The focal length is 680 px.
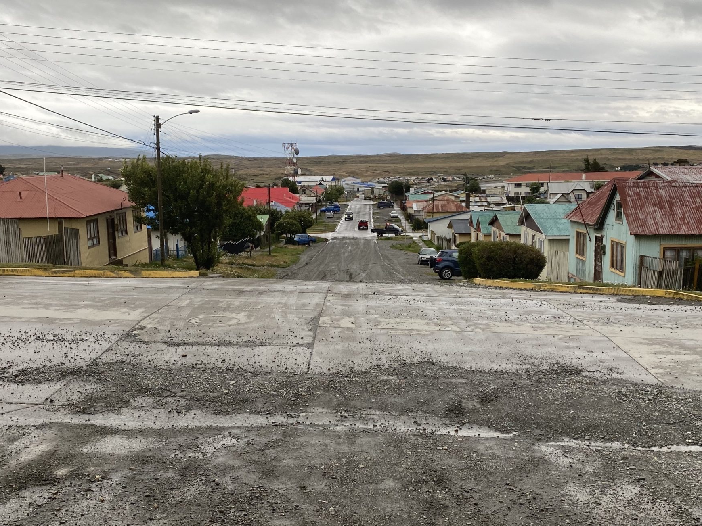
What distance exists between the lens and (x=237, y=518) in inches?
229

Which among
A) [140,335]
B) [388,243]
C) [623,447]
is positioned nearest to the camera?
[623,447]

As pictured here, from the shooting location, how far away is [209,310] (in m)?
13.8

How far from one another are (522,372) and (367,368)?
7.56ft

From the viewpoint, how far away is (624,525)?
18.7ft

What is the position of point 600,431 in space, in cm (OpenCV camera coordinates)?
(291, 197, 786)

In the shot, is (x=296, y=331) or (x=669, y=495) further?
(x=296, y=331)

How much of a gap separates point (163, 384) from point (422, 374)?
3.65m

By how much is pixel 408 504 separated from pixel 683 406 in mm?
4559

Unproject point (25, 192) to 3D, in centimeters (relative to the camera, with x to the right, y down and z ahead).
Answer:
(-1304, -282, 2782)

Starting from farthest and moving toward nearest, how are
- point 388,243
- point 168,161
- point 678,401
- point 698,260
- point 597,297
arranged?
point 388,243, point 168,161, point 698,260, point 597,297, point 678,401

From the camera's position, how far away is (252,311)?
1389cm

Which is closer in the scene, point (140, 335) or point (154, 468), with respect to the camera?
point (154, 468)

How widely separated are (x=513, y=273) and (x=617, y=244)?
5.87 metres

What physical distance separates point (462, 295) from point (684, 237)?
10356 millimetres

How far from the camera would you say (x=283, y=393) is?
358 inches

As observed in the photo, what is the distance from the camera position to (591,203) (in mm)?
29651

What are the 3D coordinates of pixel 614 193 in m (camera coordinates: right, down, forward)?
(9.86, -2.58, 25.46)

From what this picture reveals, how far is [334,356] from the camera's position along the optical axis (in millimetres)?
10771

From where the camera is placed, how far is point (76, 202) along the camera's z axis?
28.3 m

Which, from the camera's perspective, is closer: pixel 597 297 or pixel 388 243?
pixel 597 297

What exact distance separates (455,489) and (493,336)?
242 inches

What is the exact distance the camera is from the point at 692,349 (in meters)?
11.3
